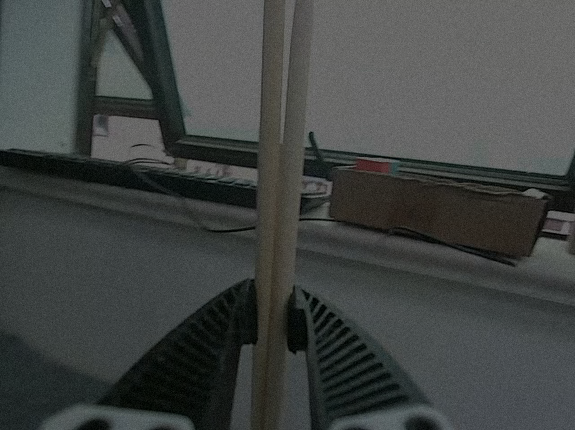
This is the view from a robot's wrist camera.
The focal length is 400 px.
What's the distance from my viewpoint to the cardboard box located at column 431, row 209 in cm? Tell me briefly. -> Close to 34.1 centimeters.
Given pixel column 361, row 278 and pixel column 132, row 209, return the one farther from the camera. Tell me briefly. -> The more distant is pixel column 132, row 209.
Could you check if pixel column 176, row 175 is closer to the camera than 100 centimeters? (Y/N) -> Y.
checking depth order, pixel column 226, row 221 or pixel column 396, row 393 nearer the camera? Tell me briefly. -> Pixel column 396, row 393 is the nearer one.
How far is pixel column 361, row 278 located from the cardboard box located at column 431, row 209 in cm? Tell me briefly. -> Looks like 10.5 centimeters.
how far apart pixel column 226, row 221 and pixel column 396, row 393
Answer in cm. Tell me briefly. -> They're about 34.2 centimeters apart.
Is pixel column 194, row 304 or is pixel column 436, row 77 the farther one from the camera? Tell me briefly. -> The more distant is pixel column 436, row 77.
